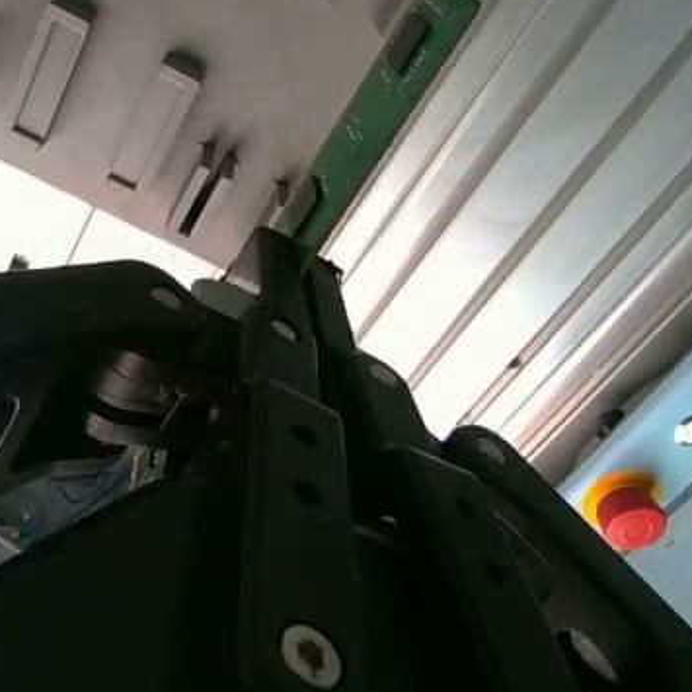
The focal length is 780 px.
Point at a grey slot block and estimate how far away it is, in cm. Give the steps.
Pixel: (63, 30)
Opposite edges: (22, 135), (70, 10)
Size in pixels = sqrt((70 - 22)**2 + (135 - 10)**2) = 134 px
Real size ~ 5.5 cm
Depth = focal length * real size / size in pixels = 780 * 5.5 / 134 = 32.0 cm
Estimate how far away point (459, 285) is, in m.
0.365
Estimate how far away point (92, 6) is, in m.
0.300
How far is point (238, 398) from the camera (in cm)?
10.2
